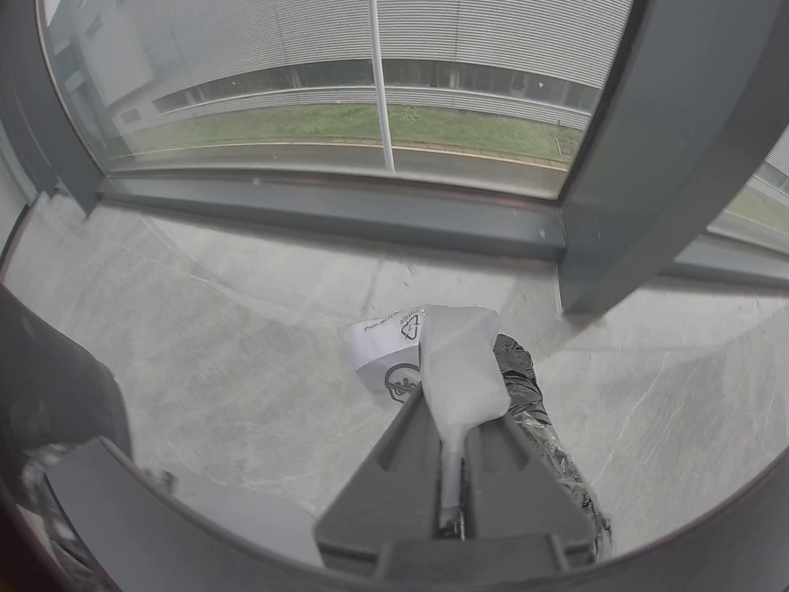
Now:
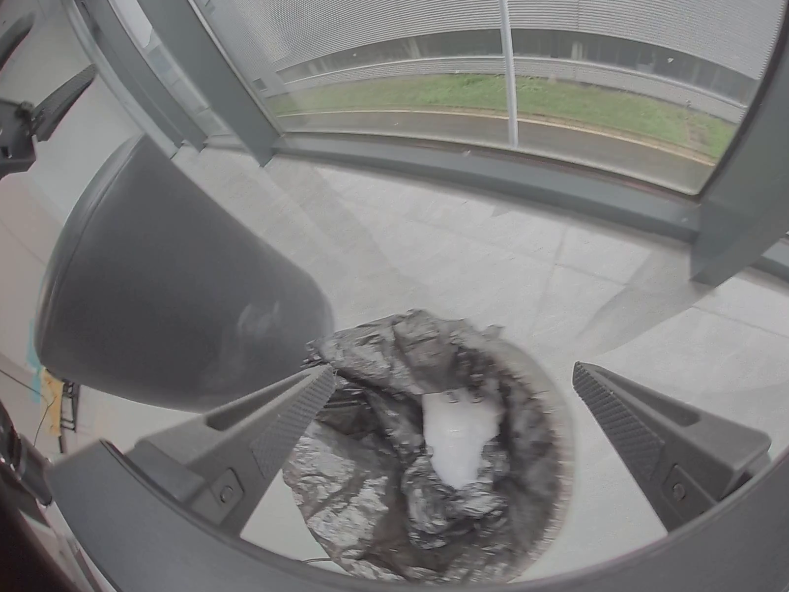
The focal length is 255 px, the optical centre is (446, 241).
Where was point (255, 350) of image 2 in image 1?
out of view
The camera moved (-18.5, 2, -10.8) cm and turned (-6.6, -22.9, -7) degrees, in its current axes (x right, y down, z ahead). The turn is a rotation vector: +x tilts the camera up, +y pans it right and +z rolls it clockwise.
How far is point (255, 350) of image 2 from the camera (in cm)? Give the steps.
In image 1: out of view, so can't triangulate
Depth: about 27.0 cm
